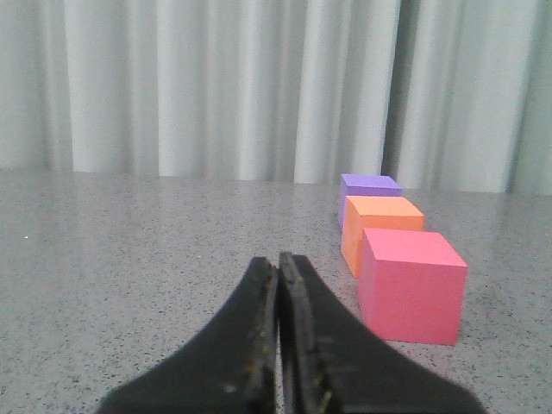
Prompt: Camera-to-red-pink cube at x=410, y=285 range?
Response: 11 in.

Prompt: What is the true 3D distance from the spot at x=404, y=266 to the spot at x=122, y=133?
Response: 23 in.

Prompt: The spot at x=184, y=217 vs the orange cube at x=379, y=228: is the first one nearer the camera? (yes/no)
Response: No.

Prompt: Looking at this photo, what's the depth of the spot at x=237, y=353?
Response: 3 in.

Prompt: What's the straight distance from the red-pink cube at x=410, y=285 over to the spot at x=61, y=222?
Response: 16 in.

